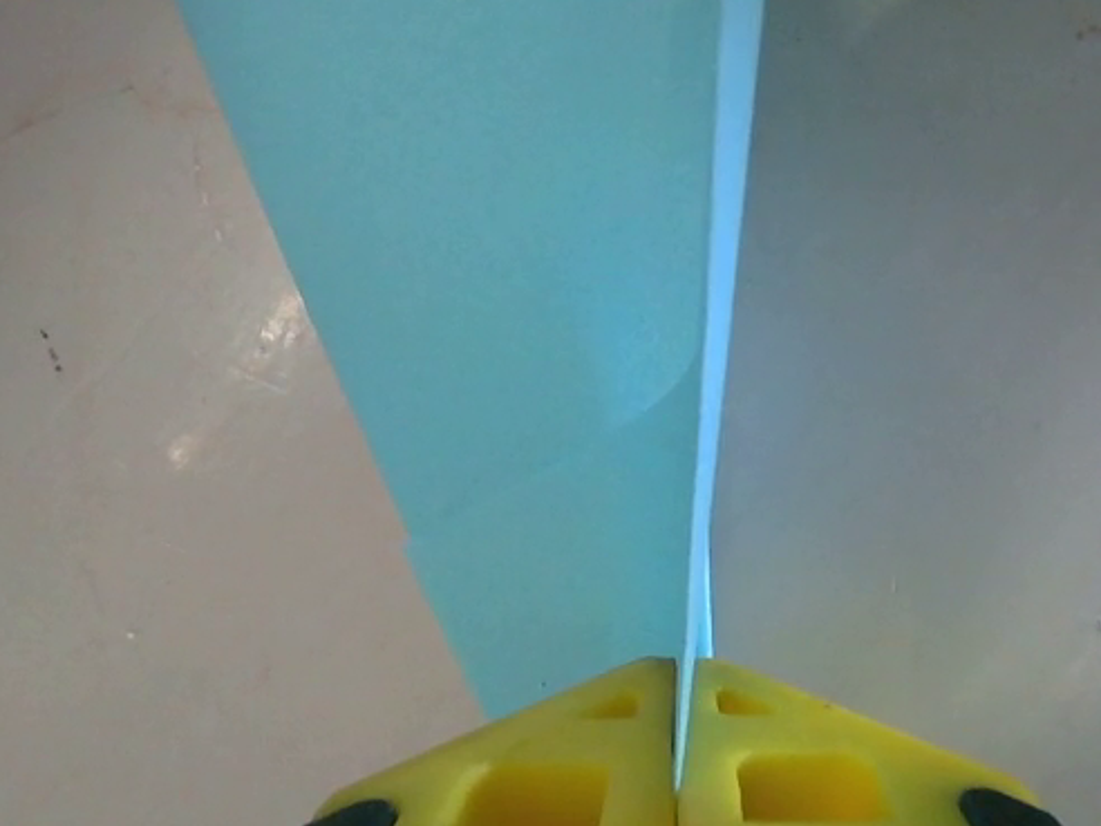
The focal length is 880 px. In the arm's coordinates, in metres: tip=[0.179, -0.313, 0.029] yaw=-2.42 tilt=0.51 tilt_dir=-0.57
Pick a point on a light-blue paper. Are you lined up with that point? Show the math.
Light-blue paper: pixel (480, 52)
Where the gripper would land: (698, 663)
Gap right in the image: about -0.027 m
Gap up in the image: about 0.078 m
Image right, in the arm's axes = (cos(yaw), sin(yaw)) = (cos(-2.42), sin(-2.42)) = (-0.751, -0.661)
Image up, in the arm's axes = (-sin(yaw), cos(yaw)) = (0.661, -0.751)
Move = gap right * image right + gap up * image up = -0.027 * (-0.751, -0.661) + 0.078 * (0.661, -0.751) = (0.072, -0.041) m
Target = tip + move = (0.179, -0.313) + (0.072, -0.041) = (0.251, -0.354) m
Distance to move = sqrt(0.072^2 + (-0.041)^2) = 0.083 m
Lined up (within 0.02 m)? 0.083 >= 0.02, so no
